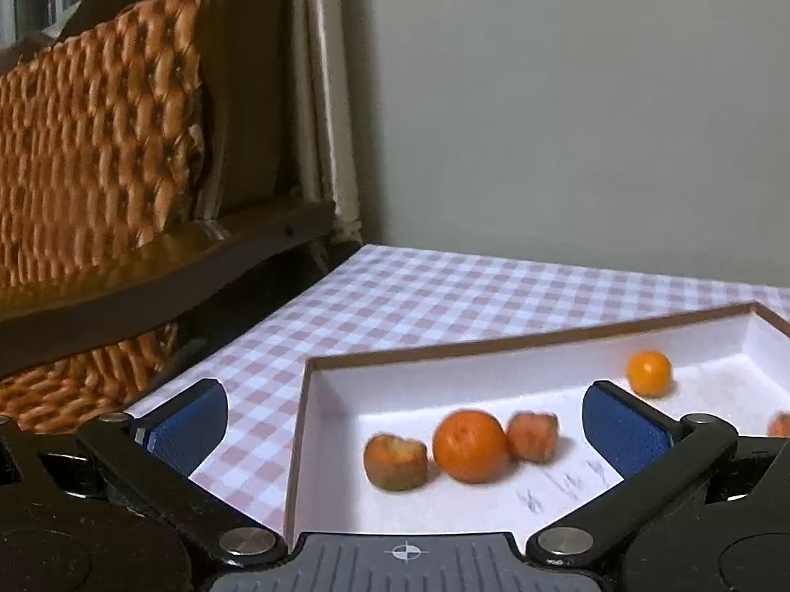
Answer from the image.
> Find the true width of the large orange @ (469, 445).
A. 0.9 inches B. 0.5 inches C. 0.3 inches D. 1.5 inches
D. 1.5 inches
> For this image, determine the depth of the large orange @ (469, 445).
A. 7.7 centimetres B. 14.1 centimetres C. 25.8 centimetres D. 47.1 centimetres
C. 25.8 centimetres
